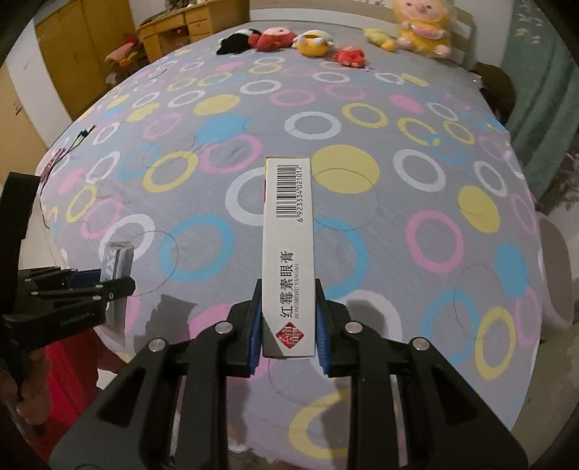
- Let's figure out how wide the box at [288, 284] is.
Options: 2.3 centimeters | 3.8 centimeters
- 2.3 centimeters
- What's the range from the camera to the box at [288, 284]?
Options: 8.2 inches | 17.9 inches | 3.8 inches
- 3.8 inches
